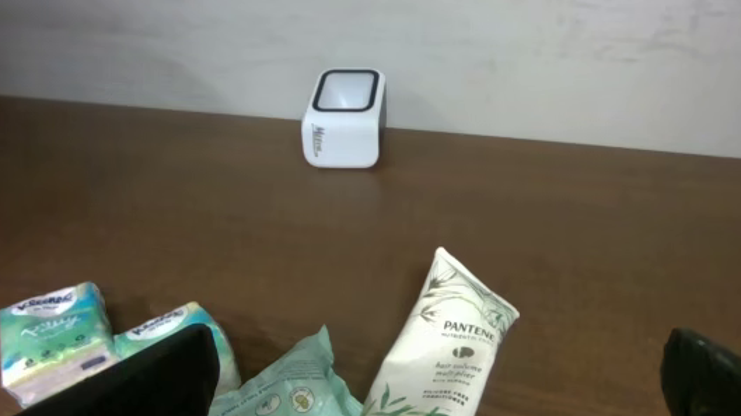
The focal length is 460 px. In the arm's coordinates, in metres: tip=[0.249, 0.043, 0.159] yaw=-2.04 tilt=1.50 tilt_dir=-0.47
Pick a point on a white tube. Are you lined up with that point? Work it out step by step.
White tube: at (433, 353)
Spot straight below the gripper: below the picture
Error right in the picture ≈ -0.003 m
Error up in the picture ≈ 0.119 m
Picture right, in the arm's axes = (cos(yaw), sin(yaw)) = (cos(-2.04), sin(-2.04)) = (-0.452, -0.892)
Picture up, in the arm's axes = (-sin(yaw), cos(yaw)) = (0.892, -0.452)
Move = error right × picture right + error up × picture up = -0.003 × (-0.452, -0.892) + 0.119 × (0.892, -0.452) = (0.108, -0.051) m
Target = tip + move = (0.249, 0.043) + (0.108, -0.051) = (0.357, -0.008) m
Length of the move = √(0.108² + (-0.051)²) = 0.119 m
Lined up (within 0.02 m)? 0.119 ≥ 0.02, so no
